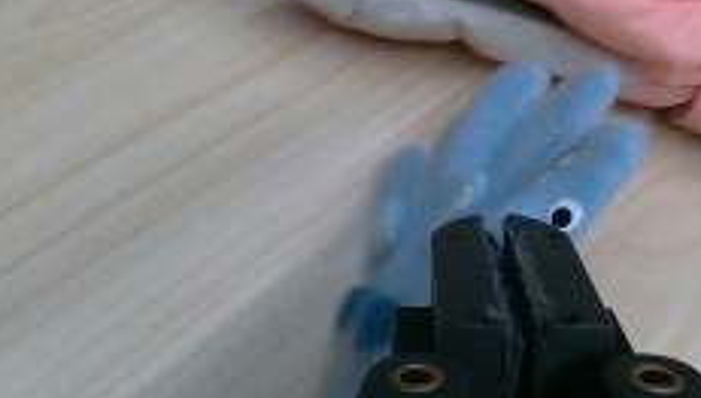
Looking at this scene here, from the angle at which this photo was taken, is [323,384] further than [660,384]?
Yes

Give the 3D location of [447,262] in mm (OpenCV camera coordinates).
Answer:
(15, 9, 96)

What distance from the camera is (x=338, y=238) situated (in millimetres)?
179

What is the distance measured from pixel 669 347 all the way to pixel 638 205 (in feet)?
0.149

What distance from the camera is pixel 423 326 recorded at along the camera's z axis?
0.300 feet

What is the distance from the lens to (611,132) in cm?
16.1

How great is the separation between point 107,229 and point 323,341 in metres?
0.062

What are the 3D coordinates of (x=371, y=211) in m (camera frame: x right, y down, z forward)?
(0.006, 0.003, 0.183)

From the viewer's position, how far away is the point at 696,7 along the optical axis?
17.9 centimetres

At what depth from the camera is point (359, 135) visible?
0.642ft

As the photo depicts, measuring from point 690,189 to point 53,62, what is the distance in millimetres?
194

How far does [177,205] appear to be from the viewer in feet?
0.590

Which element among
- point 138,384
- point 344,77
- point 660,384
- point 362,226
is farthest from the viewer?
point 344,77

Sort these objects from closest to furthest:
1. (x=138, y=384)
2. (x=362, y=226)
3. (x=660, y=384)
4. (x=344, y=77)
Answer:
(x=660, y=384) < (x=138, y=384) < (x=362, y=226) < (x=344, y=77)

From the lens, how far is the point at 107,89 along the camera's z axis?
19.6cm

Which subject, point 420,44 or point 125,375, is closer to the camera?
point 125,375

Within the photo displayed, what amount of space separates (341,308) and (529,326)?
0.092 meters

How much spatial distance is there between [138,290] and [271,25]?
0.093 metres

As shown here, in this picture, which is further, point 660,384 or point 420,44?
point 420,44

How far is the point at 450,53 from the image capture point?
0.215 meters

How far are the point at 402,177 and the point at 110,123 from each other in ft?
0.267

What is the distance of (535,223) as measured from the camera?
0.113m

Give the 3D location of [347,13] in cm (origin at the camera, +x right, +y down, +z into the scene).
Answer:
(0.0, -5.4, 19.5)
